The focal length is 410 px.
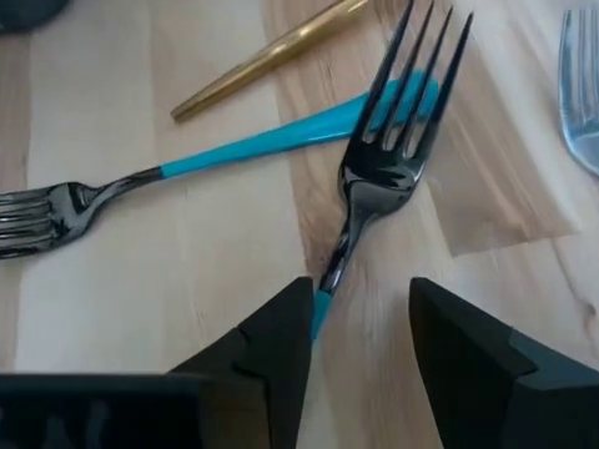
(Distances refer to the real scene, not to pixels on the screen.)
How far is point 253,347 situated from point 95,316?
0.077 m

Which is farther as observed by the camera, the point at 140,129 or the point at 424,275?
the point at 140,129

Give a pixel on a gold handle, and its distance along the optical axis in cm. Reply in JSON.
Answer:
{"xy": [268, 56], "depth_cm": 14.8}

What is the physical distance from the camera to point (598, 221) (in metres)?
0.118

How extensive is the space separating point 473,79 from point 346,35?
50 mm

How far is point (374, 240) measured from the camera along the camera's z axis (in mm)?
123

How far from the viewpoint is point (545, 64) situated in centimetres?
13.9

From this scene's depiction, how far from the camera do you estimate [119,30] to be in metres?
0.161

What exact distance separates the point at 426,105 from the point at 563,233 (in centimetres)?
6.0

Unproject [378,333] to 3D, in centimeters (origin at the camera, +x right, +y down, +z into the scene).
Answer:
(2.3, 3.1, 11.4)

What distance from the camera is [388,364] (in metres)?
0.111

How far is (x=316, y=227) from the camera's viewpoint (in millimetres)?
126

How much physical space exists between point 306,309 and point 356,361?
0.033m

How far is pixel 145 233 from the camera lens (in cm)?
13.1

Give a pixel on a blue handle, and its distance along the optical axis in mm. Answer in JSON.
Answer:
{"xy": [387, 149], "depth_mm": 128}

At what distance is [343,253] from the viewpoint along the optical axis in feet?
0.393

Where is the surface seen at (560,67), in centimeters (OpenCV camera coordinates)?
(9.3, -5.6, 13.8)

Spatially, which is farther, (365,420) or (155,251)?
(155,251)
